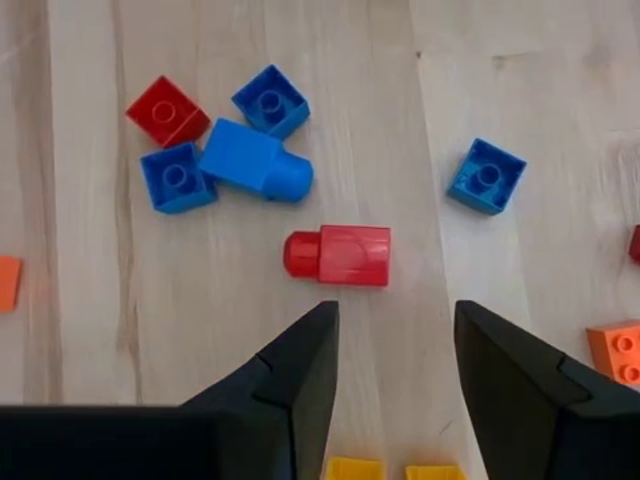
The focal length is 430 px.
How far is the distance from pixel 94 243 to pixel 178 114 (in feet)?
0.313

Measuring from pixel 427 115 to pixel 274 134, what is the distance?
0.095m

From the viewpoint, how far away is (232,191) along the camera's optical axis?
0.888 feet

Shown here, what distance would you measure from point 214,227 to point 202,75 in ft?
0.322

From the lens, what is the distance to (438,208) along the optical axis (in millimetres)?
257

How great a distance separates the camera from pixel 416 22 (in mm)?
271

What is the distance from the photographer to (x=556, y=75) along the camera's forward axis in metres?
0.258

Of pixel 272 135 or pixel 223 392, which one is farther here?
pixel 272 135

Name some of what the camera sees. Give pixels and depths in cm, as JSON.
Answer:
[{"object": "red block", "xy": [342, 256], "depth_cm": 22.9}]

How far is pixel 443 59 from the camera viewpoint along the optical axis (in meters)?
0.267

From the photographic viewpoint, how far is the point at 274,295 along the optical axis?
0.262 meters

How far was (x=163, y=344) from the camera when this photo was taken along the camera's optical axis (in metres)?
0.265

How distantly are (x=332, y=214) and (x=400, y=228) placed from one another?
0.042 meters

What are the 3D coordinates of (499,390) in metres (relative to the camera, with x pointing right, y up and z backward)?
(0.033, -0.028, -0.078)

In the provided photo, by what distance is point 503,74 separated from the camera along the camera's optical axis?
0.859 feet

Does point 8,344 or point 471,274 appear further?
point 8,344

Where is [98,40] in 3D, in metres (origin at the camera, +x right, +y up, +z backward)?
(-0.143, 0.129, -0.290)

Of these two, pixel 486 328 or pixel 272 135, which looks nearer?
pixel 486 328
